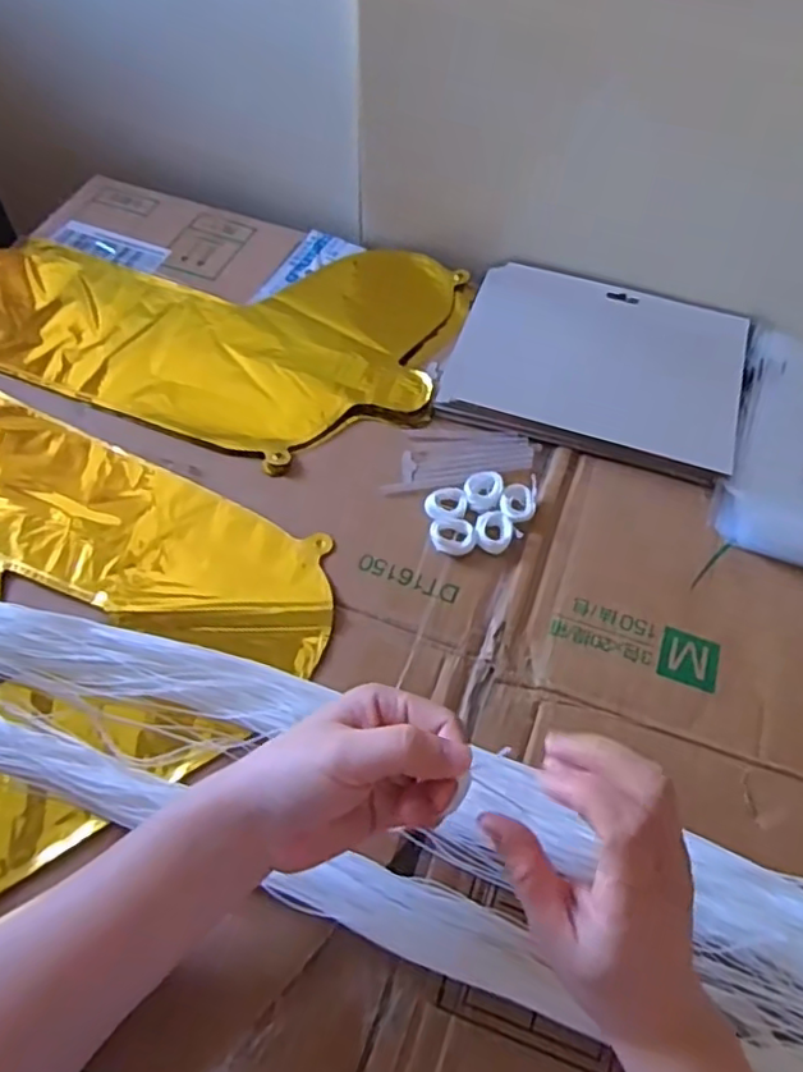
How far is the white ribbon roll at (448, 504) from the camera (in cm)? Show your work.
Edges: (423, 504), (467, 504)
True size ≈ 2.8 cm
Size in the image = 467 - 423 = 44 px
Focal length ≈ 760 px
Depth = focal length × true size / size in the image = 760 × 2.8 / 44 = 48.4 cm
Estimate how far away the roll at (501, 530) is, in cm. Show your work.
Edges: (478, 516), (508, 548)
True size ≈ 2.8 cm
Size in the image = √((508 - 478)² + (548 - 516)²) = 44 px
Depth = focal length × true size / size in the image = 760 × 2.8 / 44 = 48.4 cm
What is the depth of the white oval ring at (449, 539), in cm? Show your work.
Edges: (428, 537), (476, 537)
True size ≈ 2.9 cm
Size in the image = 476 - 428 = 48 px
Depth = focal length × true size / size in the image = 760 × 2.9 / 48 = 45.9 cm
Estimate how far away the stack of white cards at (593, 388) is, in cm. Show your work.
Edges: (454, 343), (739, 412)
True size ≈ 21.6 cm
Size in the image = √((739 - 454)² + (412 - 343)²) = 293 px
Depth = focal length × true size / size in the image = 760 × 21.6 / 293 = 56.0 cm
